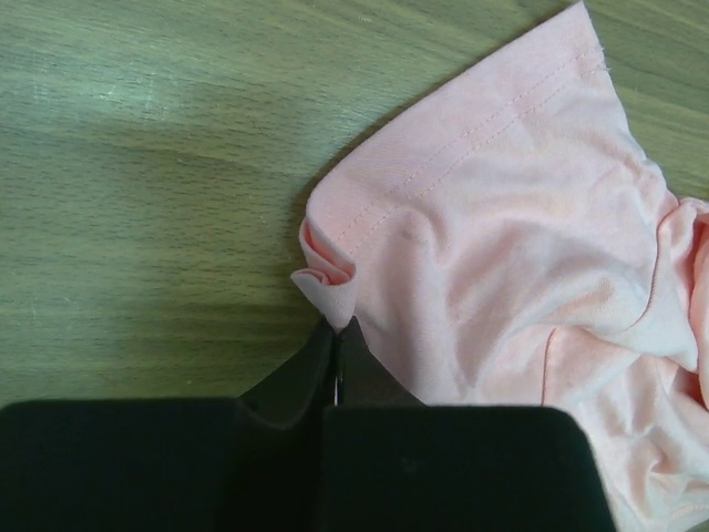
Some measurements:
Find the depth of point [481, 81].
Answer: around 14.7 centimeters
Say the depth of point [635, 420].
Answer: around 20.9 centimeters
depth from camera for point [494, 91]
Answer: around 14.9 centimeters
